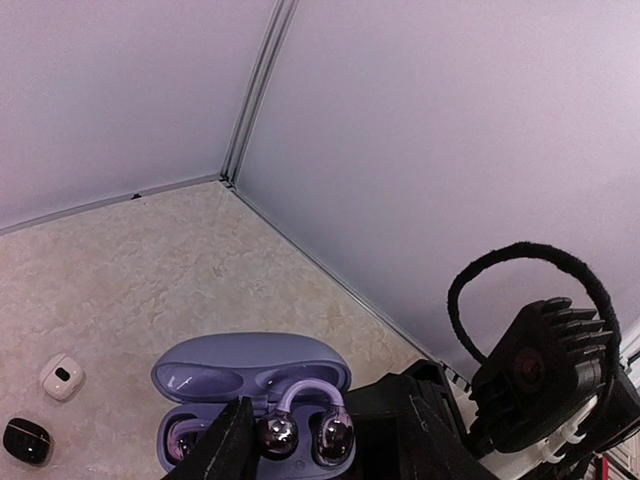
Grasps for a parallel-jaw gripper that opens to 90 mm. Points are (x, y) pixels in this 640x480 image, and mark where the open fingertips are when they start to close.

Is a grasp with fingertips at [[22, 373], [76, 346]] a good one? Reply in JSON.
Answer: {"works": false, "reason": "slips"}

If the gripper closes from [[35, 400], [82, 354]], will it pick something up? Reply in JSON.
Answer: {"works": true}

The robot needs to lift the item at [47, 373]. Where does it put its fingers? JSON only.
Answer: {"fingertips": [[43, 364], [82, 395]]}

